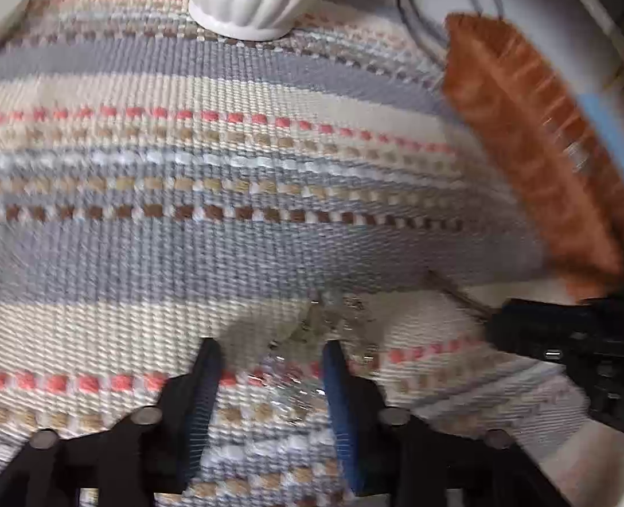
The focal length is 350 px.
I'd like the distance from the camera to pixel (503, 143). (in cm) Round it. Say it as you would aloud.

Twenty centimetres.

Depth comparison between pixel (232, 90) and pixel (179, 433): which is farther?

Pixel (232, 90).

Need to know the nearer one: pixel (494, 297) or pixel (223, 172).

Pixel (223, 172).

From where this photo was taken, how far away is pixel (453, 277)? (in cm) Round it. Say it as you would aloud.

Eighteen centimetres.

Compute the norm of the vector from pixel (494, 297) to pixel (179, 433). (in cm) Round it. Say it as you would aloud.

Eighteen centimetres.

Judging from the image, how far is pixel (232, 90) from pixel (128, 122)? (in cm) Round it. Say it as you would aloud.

Six centimetres.

